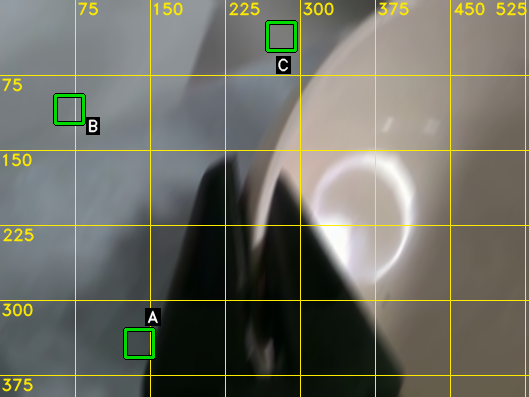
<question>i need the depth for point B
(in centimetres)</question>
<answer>The camera's distance to point B comes out to 38.8 cm.</answer>
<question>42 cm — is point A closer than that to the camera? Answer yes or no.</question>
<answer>No.</answer>
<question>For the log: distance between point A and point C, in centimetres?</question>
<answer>The Euclidean distance from point A to point C measures 59.7 cm.</answer>
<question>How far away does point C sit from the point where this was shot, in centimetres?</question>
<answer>The distance from the camera to point C is 69.9 cm.</answer>
